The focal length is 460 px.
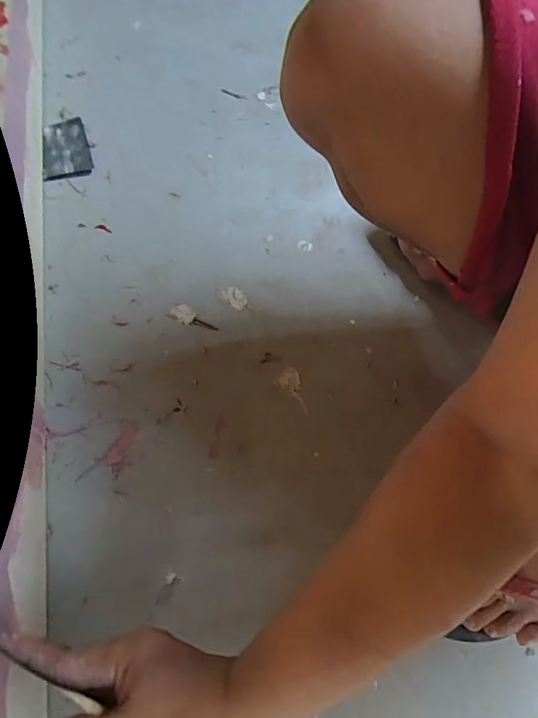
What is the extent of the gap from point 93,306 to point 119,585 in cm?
29.9

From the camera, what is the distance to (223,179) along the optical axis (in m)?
0.646

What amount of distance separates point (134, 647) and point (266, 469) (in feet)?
0.711

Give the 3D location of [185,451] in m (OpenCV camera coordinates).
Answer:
(-0.084, 0.092, 0.457)

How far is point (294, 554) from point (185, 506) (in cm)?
11.0

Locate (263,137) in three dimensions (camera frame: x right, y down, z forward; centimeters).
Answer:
(-0.8, -33.4, 69.0)

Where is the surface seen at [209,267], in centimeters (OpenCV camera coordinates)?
(-7.4, -11.3, 56.8)

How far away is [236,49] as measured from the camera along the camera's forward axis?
0.762m

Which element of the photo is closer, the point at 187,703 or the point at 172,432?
the point at 187,703

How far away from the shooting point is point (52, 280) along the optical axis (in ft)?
1.775

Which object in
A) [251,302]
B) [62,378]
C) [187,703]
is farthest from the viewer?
[251,302]

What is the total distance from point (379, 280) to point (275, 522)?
12.70 inches

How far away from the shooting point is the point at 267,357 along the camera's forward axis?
51.4cm

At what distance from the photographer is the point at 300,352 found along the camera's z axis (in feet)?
1.701

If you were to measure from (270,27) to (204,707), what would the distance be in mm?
934

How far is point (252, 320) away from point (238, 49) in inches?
20.59

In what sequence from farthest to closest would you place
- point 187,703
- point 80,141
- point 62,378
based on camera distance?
point 80,141 → point 62,378 → point 187,703

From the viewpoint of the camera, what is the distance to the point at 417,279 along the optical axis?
57.2cm

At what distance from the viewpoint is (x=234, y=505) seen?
43.4 centimetres

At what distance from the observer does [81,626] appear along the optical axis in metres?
0.377

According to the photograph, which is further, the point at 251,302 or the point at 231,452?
the point at 251,302

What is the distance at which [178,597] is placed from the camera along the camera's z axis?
1.295 ft
